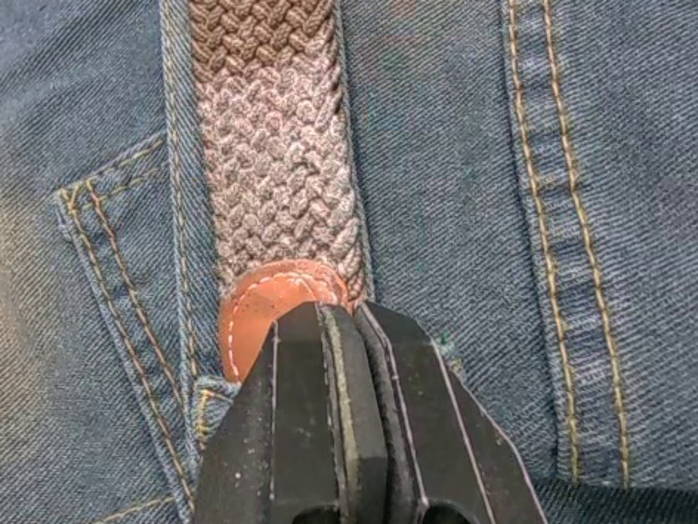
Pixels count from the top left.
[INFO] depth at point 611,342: 0.084 m
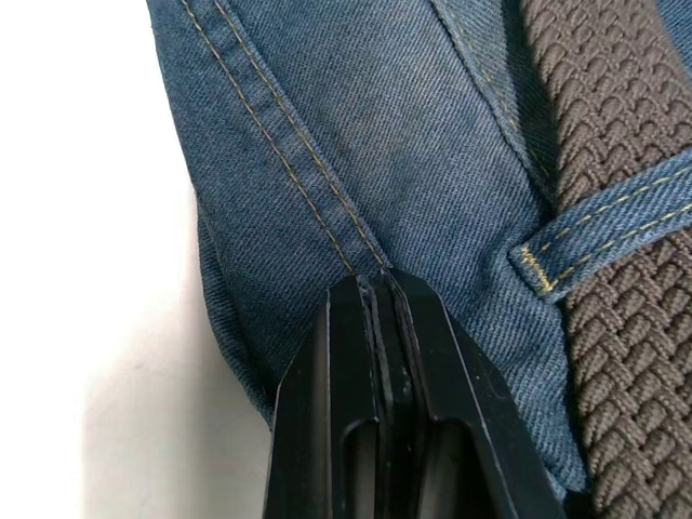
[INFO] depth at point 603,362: 0.082 m
